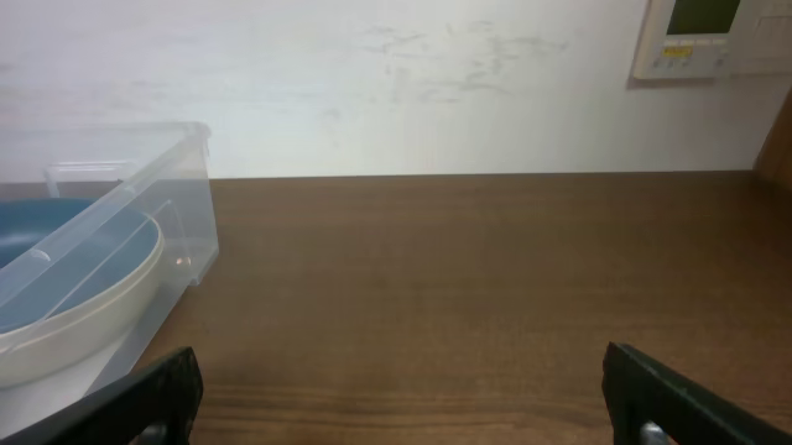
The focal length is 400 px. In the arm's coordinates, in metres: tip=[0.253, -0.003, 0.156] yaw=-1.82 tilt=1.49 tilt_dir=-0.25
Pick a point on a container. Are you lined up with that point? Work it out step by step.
Container: at (108, 233)
Spot straight below the gripper: below the image
Offset right in the image: about -0.184 m
Offset up in the image: about 0.150 m
Image right, in the arm's axes = (cos(yaw), sin(yaw)) = (cos(-1.82), sin(-1.82)) = (-0.247, -0.969)
Image up, in the arm's axes = (-sin(yaw), cos(yaw)) = (0.969, -0.247)
Move = offset right * image right + offset up * image up = -0.184 * (-0.247, -0.969) + 0.150 * (0.969, -0.247) = (0.191, 0.141) m
Target = tip + move = (0.253, -0.003) + (0.191, 0.141) = (0.444, 0.138) m
Distance to move = sqrt(0.191^2 + 0.141^2) = 0.237 m
Lined up (within 0.02 m)? 0.237 >= 0.02, so no
